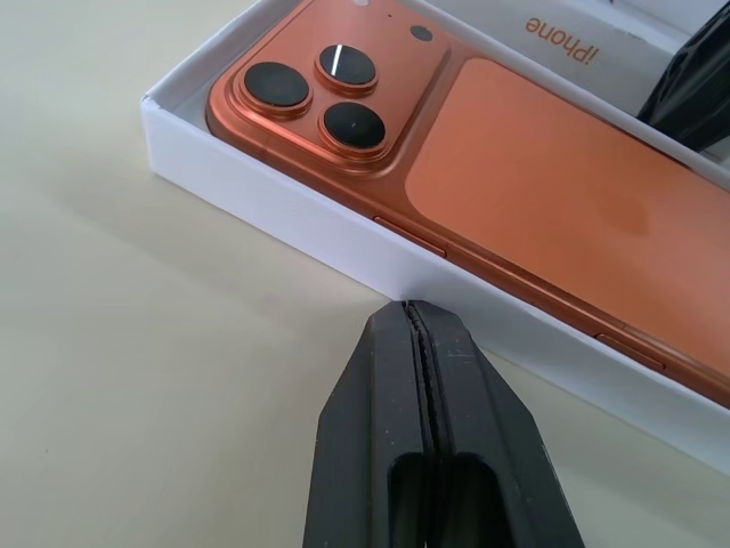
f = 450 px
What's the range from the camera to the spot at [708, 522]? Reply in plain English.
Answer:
From where the picture was taken, the spot at [708, 522] is about 98 mm away.
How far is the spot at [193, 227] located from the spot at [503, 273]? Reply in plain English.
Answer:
The distance of the spot at [193, 227] from the spot at [503, 273] is about 65 mm.
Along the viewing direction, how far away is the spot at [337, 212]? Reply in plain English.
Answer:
Looking through the camera, the spot at [337, 212] is about 85 mm away.
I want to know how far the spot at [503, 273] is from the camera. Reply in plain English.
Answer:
The spot at [503, 273] is at a depth of 87 mm.
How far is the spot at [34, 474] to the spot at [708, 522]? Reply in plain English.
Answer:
The spot at [708, 522] lies at a distance from the spot at [34, 474] of about 134 mm.
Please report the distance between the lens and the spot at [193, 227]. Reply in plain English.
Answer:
From the lens, the spot at [193, 227] is about 96 mm away.
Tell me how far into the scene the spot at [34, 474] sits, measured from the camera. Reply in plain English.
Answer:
The depth of the spot at [34, 474] is 72 mm.
